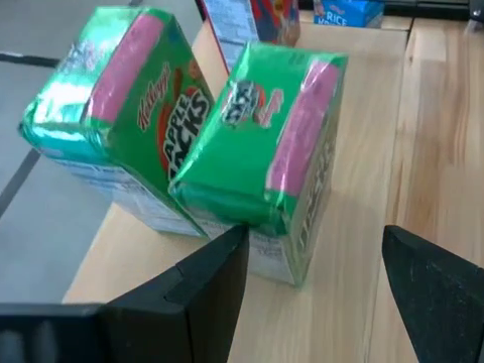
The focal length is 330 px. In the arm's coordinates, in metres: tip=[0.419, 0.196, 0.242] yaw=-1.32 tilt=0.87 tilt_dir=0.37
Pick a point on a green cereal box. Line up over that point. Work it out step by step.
Green cereal box: at (119, 109)
Where the gripper would land: (330, 298)
Gap right in the image ≈ -0.072 m
Gap up in the image ≈ 0.048 m
Image right, in the arm's axes = (cos(yaw), sin(yaw)) = (cos(-1.32), sin(-1.32)) = (0.248, -0.969)
Image up, in the arm's axes = (-sin(yaw), cos(yaw)) = (0.969, 0.248)
Move = gap right × image right + gap up × image up = -0.072 × (0.248, -0.969) + 0.048 × (0.969, 0.248) = (0.029, 0.082) m
Target = tip + move = (0.419, 0.196) + (0.029, 0.082) = (0.448, 0.278) m
Distance to move = √(0.029² + 0.082²) = 0.087 m
Lined up before the move (within 0.02 m)? 0.087 ≥ 0.02, so no
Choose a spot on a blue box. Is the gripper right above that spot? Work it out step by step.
Blue box: at (361, 18)
Where the gripper would land: (330, 298)
Gap right in the image ≈ 0.051 m
Gap up in the image ≈ 0.298 m
Image right, in the arm's axes = (cos(yaw), sin(yaw)) = (cos(-1.32), sin(-1.32)) = (0.248, -0.969)
Image up, in the arm's axes = (-sin(yaw), cos(yaw)) = (0.969, 0.248)
Move = gap right × image right + gap up × image up = 0.051 × (0.248, -0.969) + 0.298 × (0.969, 0.248) = (0.301, 0.024) m
Target = tip + move = (0.419, 0.196) + (0.301, 0.024) = (0.720, 0.220) m
Distance to move = √(0.301² + 0.024²) = 0.302 m
Lined up (within 0.02 m)? 0.302 ≥ 0.02, so no
